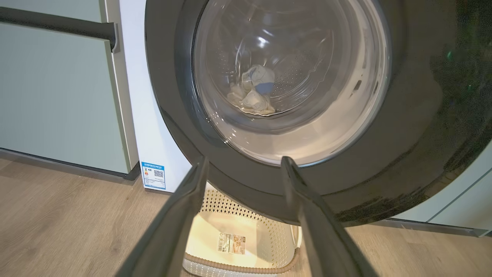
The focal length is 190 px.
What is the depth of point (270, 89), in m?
0.420
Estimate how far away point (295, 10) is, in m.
0.328
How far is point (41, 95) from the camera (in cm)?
42.6
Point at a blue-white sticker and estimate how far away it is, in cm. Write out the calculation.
Location: (153, 176)
Edge pixels: (142, 176), (165, 175)
Apparent size = √((165 - 142)² + (176 - 175)²) = 23 px
Physical size ≈ 7.4 cm
Distance from the camera = focal length × physical size / apparent size = 190 × 7.4 / 23 = 61.1 cm
